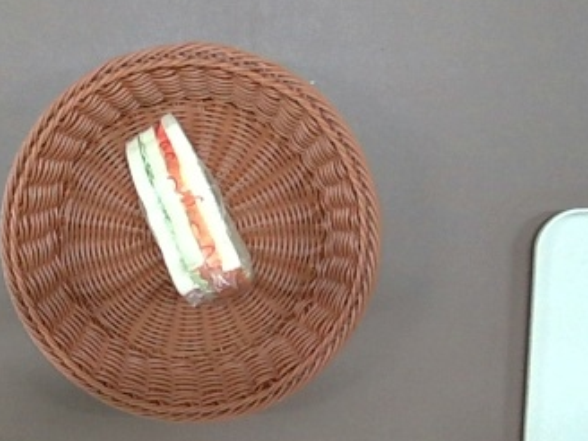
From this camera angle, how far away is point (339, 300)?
0.564 metres

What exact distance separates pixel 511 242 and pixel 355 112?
0.175m

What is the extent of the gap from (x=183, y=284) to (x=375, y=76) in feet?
0.821

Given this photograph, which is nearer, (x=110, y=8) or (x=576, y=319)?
(x=110, y=8)

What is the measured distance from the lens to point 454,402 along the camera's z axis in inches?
24.90

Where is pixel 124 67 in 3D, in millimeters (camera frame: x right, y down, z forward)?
(-125, -112, 511)

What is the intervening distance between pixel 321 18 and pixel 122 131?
0.602ft

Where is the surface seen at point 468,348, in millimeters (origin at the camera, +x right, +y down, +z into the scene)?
(152, 114, 629)

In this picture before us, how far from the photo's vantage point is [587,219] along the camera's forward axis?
62.6 centimetres

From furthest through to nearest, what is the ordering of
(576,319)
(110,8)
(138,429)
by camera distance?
(576,319)
(138,429)
(110,8)

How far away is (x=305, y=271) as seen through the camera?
58.8 cm

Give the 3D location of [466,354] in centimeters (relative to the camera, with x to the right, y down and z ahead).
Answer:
(15.0, 11.9, 62.9)

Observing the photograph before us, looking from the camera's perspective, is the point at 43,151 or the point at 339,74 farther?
the point at 339,74

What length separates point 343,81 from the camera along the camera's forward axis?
0.591m

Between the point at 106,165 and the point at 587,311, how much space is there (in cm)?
43.0

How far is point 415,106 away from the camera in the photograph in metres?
0.601

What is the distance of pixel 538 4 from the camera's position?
60.6 centimetres

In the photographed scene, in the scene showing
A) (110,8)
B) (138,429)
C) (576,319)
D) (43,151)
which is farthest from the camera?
(576,319)

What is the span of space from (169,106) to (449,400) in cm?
35.4

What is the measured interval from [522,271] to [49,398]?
0.428 m

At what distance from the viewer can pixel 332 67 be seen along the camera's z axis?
0.589 meters

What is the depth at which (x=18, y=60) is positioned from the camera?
55.4cm

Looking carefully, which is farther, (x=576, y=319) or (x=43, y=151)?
(x=576, y=319)
